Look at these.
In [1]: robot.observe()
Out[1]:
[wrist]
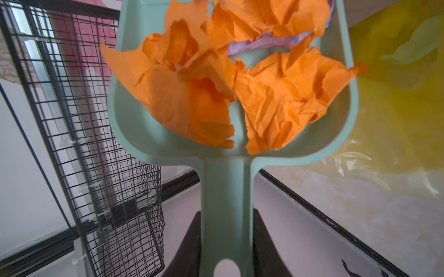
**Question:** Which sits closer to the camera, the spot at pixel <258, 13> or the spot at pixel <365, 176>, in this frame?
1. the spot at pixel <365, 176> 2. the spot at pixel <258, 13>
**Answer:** 2.

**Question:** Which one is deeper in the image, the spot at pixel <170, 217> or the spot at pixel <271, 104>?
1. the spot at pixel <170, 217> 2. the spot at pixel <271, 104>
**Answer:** 1.

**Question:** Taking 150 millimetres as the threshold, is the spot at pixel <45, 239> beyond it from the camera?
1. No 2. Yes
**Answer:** 2.

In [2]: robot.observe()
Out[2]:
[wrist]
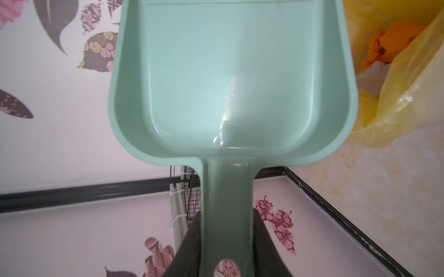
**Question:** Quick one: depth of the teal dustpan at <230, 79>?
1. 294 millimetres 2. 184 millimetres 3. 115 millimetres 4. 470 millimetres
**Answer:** 3.

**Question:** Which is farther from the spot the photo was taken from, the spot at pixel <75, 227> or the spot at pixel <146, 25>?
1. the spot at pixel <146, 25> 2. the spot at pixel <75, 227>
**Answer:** 2.

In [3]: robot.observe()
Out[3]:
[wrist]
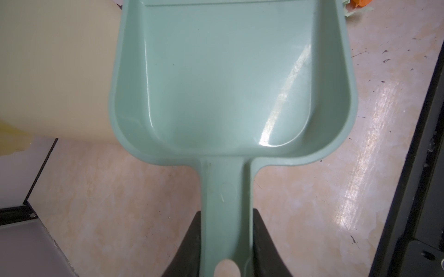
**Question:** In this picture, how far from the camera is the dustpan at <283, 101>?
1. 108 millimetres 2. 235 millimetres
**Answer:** 1.

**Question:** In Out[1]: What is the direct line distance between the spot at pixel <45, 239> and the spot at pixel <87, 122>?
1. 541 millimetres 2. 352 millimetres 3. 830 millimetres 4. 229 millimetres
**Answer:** 4.

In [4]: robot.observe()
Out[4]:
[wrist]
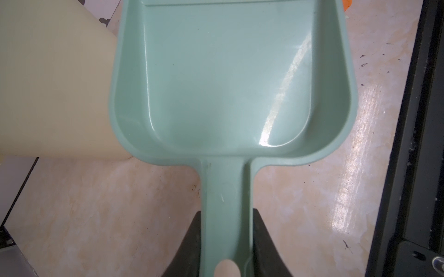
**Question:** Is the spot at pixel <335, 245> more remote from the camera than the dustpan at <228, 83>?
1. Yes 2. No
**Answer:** 1.

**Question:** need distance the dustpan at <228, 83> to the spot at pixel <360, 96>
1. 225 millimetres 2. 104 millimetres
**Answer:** 1.

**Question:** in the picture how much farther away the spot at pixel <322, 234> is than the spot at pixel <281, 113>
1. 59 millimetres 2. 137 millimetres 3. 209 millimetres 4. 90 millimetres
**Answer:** 4.

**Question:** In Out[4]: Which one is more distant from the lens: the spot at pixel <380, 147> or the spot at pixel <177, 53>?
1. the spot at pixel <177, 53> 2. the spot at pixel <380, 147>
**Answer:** 2.

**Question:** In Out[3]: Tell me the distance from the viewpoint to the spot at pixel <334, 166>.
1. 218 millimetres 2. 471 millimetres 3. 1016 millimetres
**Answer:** 1.

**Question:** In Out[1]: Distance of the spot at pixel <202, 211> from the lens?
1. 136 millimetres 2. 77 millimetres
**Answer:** 2.

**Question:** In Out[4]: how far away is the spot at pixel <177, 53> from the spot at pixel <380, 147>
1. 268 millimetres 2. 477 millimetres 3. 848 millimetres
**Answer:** 1.

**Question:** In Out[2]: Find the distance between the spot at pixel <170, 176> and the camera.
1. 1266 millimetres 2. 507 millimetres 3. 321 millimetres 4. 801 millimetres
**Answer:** 2.

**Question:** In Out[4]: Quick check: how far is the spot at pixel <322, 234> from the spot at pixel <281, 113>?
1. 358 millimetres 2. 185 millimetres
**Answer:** 2.

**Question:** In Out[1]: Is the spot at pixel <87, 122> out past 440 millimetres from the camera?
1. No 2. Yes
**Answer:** 1.

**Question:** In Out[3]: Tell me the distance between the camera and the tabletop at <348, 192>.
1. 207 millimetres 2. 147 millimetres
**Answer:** 1.

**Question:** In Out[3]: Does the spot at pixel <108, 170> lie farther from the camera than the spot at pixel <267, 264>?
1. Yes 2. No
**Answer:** 1.

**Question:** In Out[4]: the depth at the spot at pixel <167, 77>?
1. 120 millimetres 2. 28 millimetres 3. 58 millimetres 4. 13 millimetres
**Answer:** 1.

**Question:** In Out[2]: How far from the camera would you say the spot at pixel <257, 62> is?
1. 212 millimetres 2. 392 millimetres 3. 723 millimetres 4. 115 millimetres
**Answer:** 4.

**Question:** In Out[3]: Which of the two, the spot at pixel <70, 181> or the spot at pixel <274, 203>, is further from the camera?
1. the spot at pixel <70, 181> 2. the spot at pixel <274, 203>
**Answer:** 1.

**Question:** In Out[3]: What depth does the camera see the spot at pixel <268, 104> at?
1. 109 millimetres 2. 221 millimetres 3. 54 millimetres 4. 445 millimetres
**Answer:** 1.

